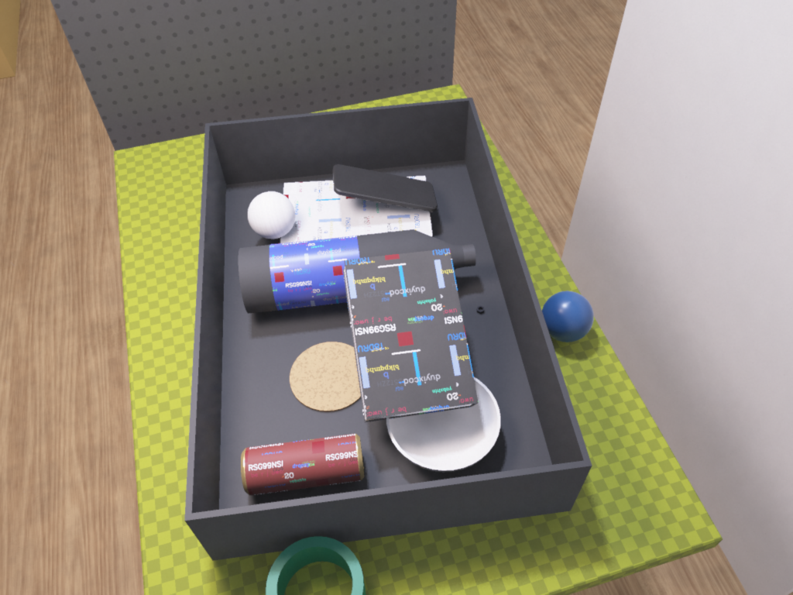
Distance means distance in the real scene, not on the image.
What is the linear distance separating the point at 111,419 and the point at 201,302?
0.901 metres

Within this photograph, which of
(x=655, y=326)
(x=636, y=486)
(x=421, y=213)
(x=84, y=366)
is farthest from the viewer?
(x=84, y=366)

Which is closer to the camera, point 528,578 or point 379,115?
point 528,578

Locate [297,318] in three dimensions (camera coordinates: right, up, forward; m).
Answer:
(-0.135, -0.028, 0.963)

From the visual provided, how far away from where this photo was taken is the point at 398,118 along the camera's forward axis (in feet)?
3.513

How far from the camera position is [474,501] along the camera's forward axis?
2.407 ft

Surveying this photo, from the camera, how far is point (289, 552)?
724mm

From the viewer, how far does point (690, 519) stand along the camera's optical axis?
78.7cm

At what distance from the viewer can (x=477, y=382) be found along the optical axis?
33.48 inches

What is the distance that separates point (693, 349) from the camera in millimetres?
1322

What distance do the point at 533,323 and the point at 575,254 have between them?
0.947 meters

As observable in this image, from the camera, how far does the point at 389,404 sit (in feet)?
2.604

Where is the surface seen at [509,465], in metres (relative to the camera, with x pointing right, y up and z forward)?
(0.133, -0.196, 0.827)

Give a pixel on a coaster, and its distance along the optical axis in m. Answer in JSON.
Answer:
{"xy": [326, 377], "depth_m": 0.899}

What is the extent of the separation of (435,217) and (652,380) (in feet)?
2.343

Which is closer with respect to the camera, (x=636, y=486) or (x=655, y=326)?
(x=636, y=486)

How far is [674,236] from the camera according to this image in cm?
129.4

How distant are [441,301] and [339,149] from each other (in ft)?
1.259
